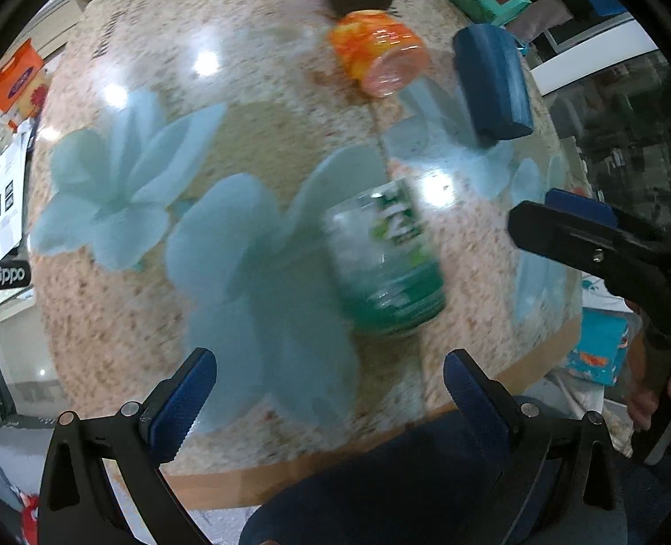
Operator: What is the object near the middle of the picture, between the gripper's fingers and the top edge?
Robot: a clear and green plastic container
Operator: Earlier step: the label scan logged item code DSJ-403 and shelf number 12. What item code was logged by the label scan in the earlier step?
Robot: DSJ-403
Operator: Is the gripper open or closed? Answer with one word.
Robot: Open
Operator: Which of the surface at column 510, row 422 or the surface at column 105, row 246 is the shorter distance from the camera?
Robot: The surface at column 510, row 422 is the nearer one.
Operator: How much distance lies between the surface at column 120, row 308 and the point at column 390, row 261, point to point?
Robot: About 185 millimetres, straight-line.
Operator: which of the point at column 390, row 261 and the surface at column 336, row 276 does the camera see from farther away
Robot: The surface at column 336, row 276 is the more distant one.
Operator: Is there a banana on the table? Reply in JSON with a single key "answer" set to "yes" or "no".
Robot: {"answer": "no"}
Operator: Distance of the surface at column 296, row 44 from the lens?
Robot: 172 millimetres.
